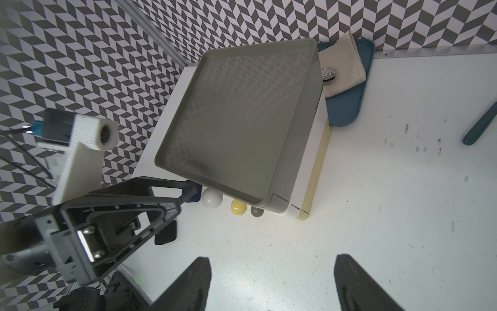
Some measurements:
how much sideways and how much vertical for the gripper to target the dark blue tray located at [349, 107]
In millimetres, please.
193 mm right, then 18 mm up
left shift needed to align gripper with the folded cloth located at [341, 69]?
No
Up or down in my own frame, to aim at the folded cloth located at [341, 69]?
Up
